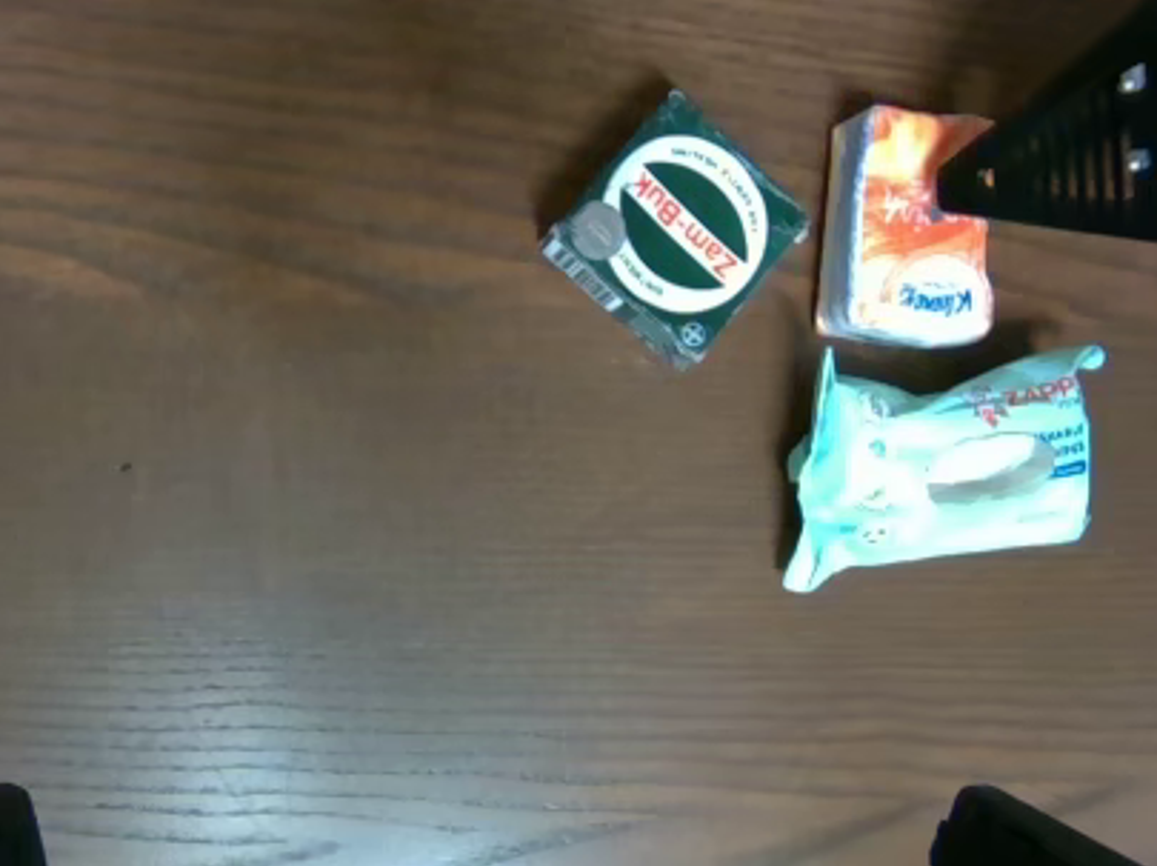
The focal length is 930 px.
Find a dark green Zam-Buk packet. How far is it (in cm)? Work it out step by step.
Position in the image: (681, 227)
Edge pixels: (611, 310), (745, 159)
Apparent size = sqrt((745 - 611)^2 + (310 - 159)^2) = 202 px
True size ≈ 6.6 cm
Depth = focal length * true size / apparent size = 930 * 6.6 / 202 = 30.4 cm
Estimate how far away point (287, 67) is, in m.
0.299
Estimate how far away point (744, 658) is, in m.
0.335
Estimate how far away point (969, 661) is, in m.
0.349
